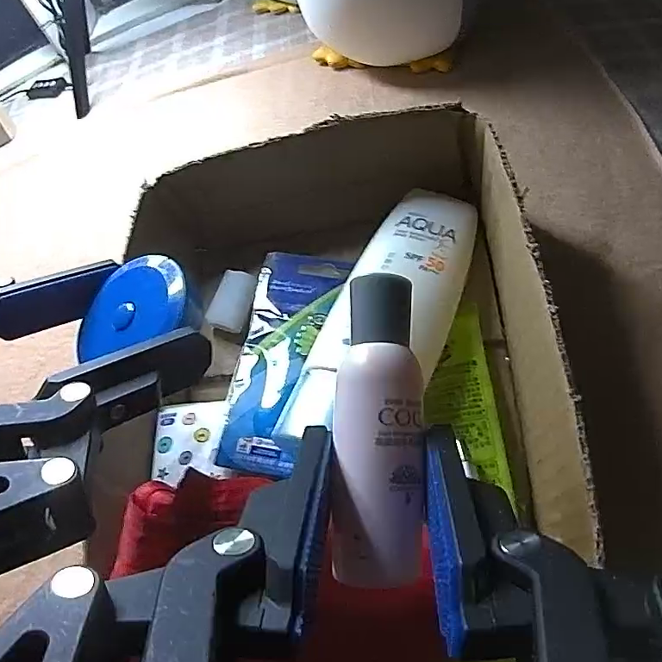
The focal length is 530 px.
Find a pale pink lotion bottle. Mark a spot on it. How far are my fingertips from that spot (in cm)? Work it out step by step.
Where the fingertips would meet: pixel (380, 450), depth ≈ 12.9 cm
Pale pink lotion bottle: pixel (377, 440), depth ≈ 10.8 cm
Forward = object depth - fingertip depth = 10.8 - 12.9 = -2.1 cm
Right of the fingertips ≈ -0.1 cm
Down from the fingertips ≈ -0.8 cm
Total distance = sqrt(forward^2 + right^2 + down^2) = sqrt((-2.1)^2 + (-0.1)^2 + (-0.8)^2) = 2.2 cm
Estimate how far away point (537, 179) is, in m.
0.271
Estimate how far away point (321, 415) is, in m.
0.181
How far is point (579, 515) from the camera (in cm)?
14.2
